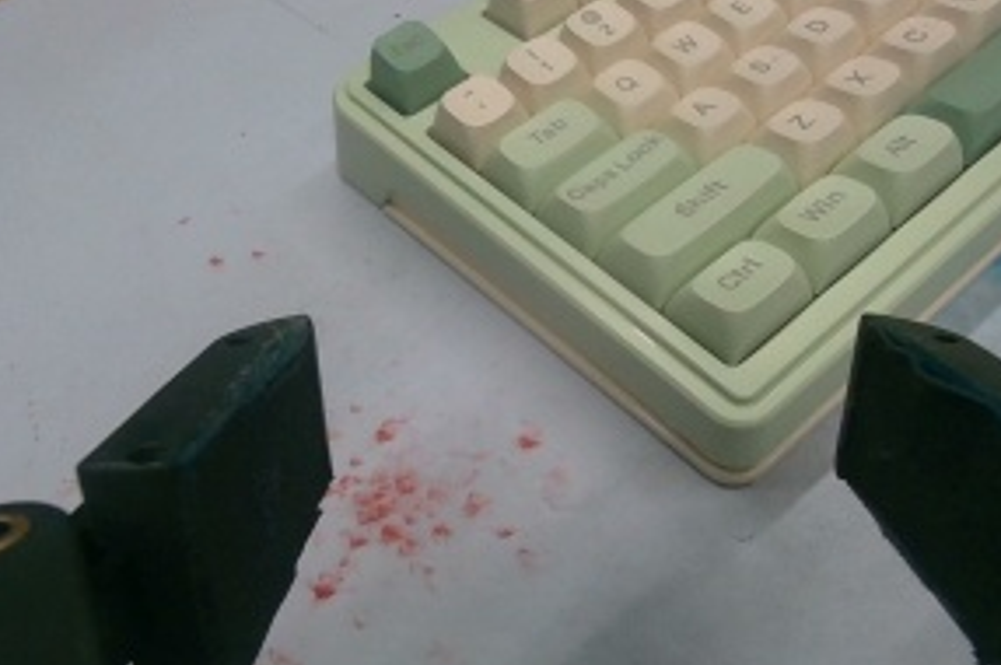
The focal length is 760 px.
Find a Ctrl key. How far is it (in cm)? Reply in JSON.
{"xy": [750, 292], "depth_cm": 13.6}
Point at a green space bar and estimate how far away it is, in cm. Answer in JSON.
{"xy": [981, 99], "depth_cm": 15.4}
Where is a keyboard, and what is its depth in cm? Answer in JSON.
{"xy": [712, 173], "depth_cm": 15.3}
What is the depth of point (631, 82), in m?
0.17
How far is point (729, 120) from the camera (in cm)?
16.1
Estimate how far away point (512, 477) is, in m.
0.16
